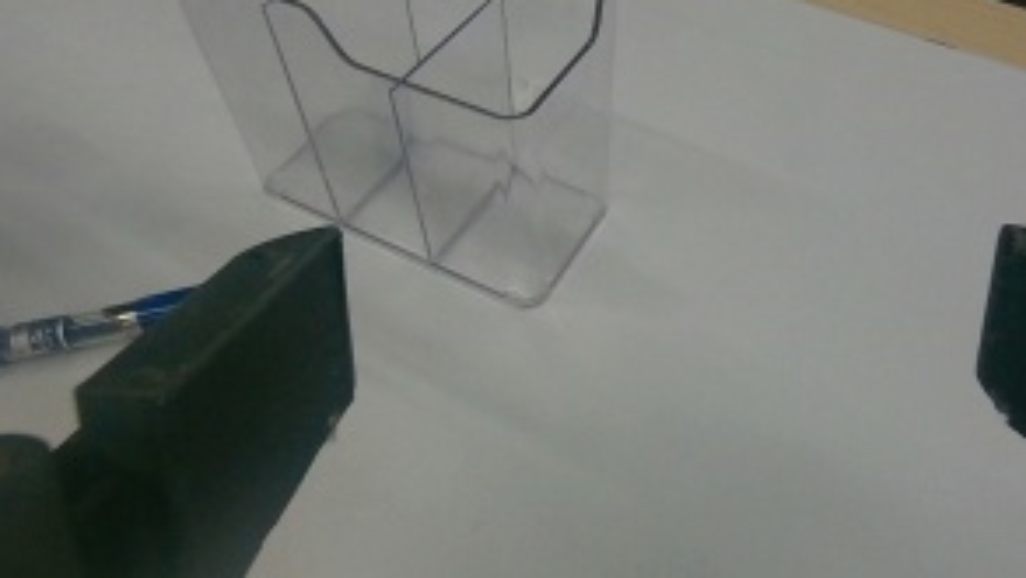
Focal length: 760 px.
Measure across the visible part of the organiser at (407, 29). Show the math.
Physical size: about 13.6 cm
Edge pixels: (195, 31), (607, 143)
Size in the image = sqrt((607 - 195)^2 + (143 - 31)^2) = 427 px
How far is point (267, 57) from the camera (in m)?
0.231
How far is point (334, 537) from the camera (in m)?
0.210
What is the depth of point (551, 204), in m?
0.237
